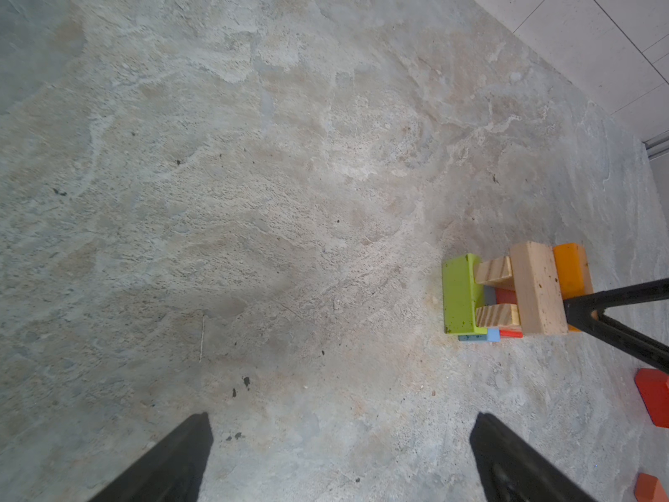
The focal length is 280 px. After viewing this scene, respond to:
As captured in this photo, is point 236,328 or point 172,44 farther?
point 172,44

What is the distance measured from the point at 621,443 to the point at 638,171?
51.1 cm

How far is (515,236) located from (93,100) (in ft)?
1.238

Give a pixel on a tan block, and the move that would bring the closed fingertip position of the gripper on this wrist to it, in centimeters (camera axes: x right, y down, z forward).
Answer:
(535, 286), offset (13.2, -3.4, 9.0)

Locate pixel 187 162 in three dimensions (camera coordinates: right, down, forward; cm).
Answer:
(-9.2, -5.1, 18.2)

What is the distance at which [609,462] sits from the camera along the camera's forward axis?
284 millimetres

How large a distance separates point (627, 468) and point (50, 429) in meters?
0.514

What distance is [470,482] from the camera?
0.674ft

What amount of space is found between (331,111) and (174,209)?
0.147 m

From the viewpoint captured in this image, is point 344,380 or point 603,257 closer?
point 344,380

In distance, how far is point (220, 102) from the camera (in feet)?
0.665

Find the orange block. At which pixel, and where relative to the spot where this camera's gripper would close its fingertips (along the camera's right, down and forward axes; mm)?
(568, 269), offset (167, -43, 105)

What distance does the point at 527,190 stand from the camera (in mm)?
348

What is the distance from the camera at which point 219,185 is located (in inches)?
7.33

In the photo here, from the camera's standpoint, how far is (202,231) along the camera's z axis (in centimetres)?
17.4

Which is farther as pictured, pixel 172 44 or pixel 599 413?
pixel 599 413

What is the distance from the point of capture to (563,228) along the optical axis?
1.195 feet

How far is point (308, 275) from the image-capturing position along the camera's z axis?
0.641 feet

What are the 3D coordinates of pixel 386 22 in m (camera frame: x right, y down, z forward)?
(0.056, -0.226, 0.311)

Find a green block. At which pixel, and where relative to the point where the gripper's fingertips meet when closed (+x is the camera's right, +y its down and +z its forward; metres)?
(460, 296), offset (0.102, -0.020, 0.135)
